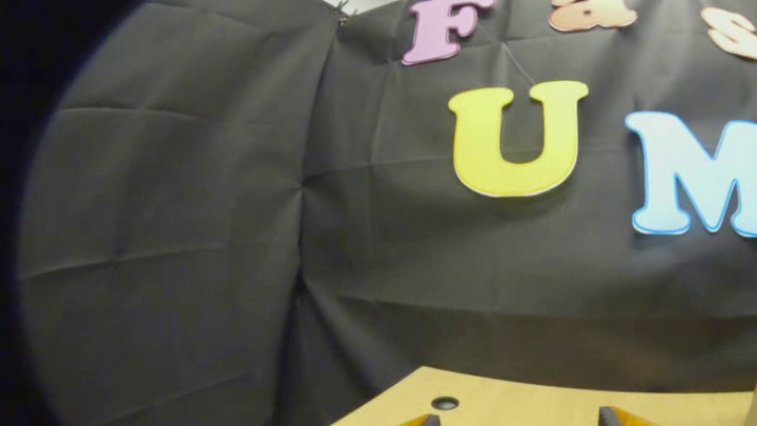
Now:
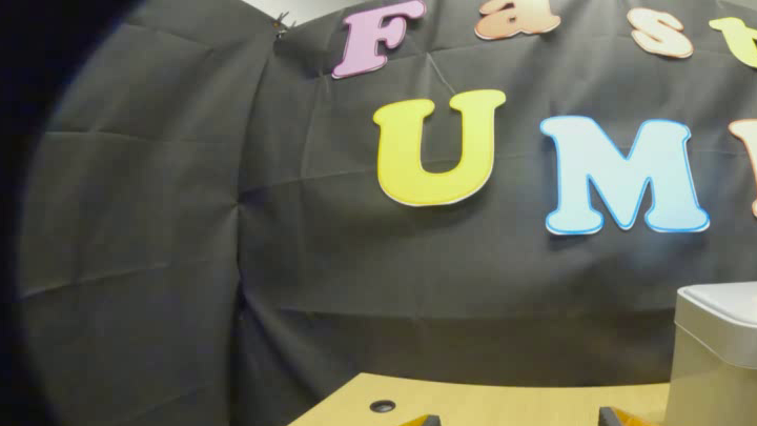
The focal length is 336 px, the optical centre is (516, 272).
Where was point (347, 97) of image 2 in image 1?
[418, 83]
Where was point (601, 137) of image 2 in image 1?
[687, 135]
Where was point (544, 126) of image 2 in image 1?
[629, 121]
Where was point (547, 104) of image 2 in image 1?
[630, 99]
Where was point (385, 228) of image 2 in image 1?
[459, 219]
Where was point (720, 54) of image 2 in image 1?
out of view
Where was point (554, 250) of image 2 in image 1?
[639, 250]
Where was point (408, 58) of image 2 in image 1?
[482, 47]
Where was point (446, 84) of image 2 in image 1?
[524, 74]
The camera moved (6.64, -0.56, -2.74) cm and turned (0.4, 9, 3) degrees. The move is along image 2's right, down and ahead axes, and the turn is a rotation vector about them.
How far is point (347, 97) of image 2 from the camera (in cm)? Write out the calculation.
In image 1: (418, 83)
Lens distortion: too large to triangulate
Depth ≈ 77.4 cm
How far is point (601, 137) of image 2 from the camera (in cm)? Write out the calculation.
In image 1: (687, 135)
Lens distortion: too large to triangulate
Depth ≈ 72.2 cm
